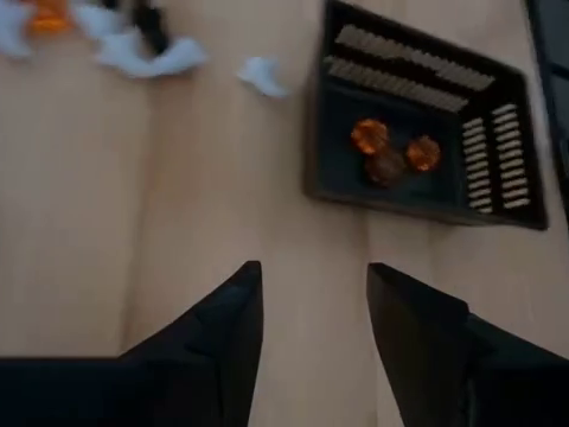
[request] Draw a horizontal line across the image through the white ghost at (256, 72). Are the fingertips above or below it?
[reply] below
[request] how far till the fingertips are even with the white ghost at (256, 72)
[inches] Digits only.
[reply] 6.2
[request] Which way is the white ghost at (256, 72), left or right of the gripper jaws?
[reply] left
